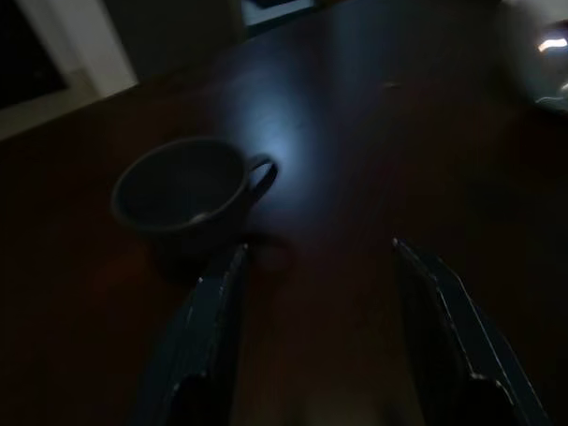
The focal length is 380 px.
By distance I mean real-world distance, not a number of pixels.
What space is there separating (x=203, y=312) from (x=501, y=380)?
5.5 cm

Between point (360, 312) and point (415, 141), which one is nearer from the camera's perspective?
point (360, 312)

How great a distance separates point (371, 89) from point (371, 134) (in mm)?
90

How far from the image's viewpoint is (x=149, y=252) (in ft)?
1.002

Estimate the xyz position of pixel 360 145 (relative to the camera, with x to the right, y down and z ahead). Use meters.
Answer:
(0.076, -0.066, 0.375)

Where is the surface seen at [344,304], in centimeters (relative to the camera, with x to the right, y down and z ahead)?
(4.1, 6.1, 25.7)

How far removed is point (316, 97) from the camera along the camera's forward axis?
0.446 m

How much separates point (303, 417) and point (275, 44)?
50.1cm

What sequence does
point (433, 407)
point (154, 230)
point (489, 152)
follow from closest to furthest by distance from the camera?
point (433, 407) < point (154, 230) < point (489, 152)

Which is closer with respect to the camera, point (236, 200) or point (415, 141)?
point (236, 200)

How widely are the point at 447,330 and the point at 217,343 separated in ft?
0.144

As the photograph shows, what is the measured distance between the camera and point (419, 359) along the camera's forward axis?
8.8cm

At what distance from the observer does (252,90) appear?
1.555ft

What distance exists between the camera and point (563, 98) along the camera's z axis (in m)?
0.353

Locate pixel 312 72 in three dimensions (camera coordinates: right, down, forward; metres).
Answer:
(0.036, -0.181, 0.490)

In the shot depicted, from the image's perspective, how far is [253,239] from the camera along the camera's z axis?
30.4cm

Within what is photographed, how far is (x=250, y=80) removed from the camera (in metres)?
0.493

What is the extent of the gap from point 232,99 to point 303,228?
233 millimetres

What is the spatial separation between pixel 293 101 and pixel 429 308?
395 mm

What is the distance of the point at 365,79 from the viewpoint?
0.466m

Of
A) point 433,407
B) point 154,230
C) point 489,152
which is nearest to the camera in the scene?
point 433,407

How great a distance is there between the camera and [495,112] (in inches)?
15.24

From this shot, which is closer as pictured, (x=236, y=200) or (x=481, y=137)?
(x=236, y=200)
